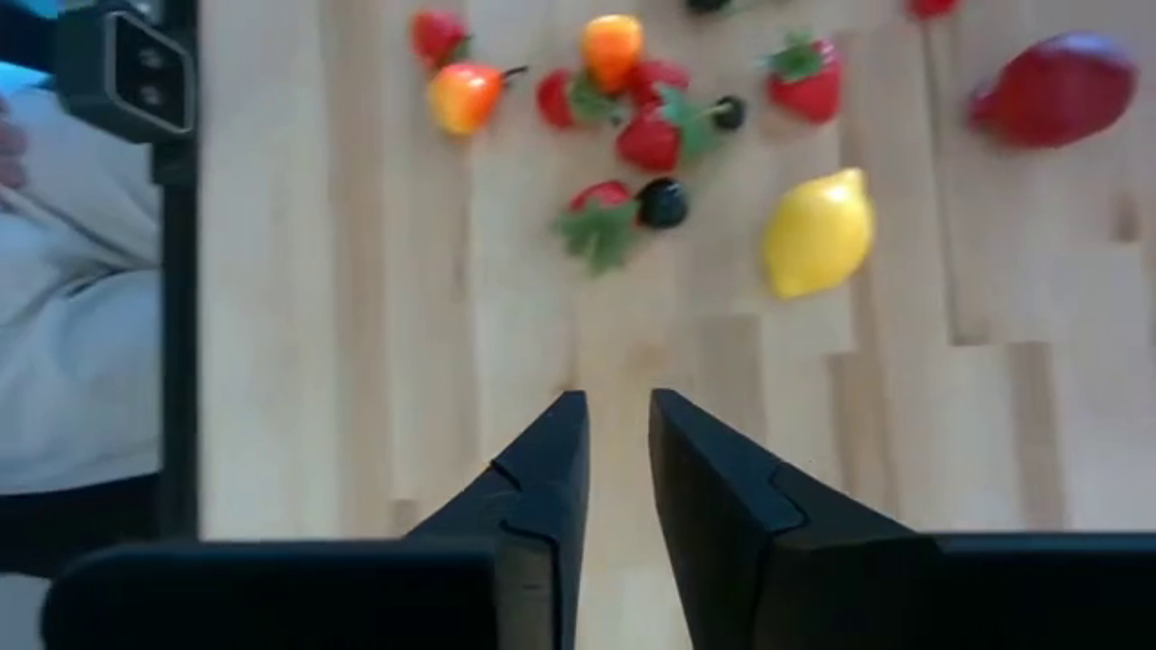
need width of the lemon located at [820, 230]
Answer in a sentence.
The physical width of the lemon located at [820, 230] comes out to 4.6cm.
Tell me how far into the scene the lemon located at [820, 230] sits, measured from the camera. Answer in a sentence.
Measured from the camera, the lemon located at [820, 230] is 24.1cm away.
